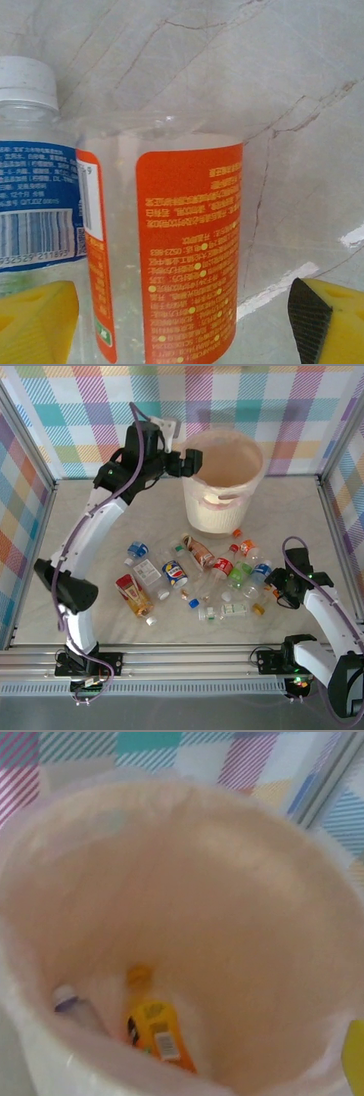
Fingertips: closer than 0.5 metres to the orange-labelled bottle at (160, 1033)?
Yes.
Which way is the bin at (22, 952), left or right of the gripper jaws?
Left.
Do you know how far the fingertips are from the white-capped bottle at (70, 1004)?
0.404 metres.
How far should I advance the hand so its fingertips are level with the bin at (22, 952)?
0.131 metres.
